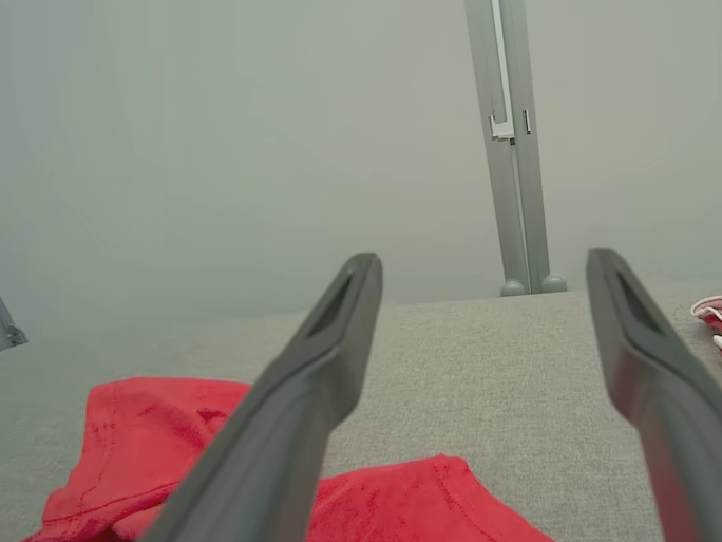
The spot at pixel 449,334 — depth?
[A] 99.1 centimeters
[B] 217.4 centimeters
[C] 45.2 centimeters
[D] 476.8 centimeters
[C] 45.2 centimeters
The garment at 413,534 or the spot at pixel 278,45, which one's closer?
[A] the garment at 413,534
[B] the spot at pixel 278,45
[A] the garment at 413,534
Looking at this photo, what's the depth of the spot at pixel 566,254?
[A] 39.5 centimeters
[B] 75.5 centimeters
[B] 75.5 centimeters
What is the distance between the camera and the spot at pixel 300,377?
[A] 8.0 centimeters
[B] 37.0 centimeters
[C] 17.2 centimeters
[A] 8.0 centimeters
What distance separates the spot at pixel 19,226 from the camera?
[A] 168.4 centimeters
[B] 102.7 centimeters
[B] 102.7 centimeters
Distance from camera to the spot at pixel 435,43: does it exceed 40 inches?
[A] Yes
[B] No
[B] No
